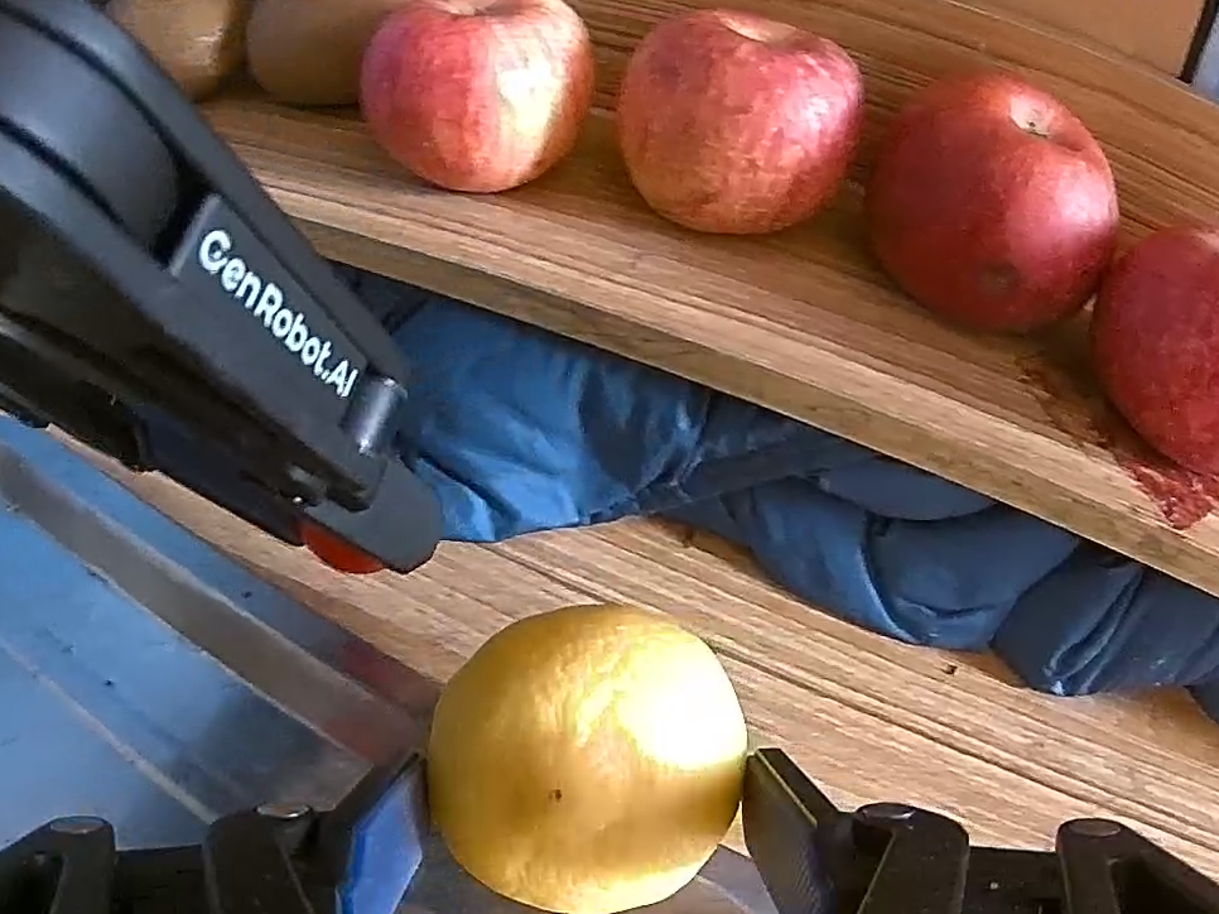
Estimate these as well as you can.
[INFO] required jaw opening for the yellow orange (centimeters): 4.6
[INFO] viewer distance to the yellow orange (centimeters): 12.3
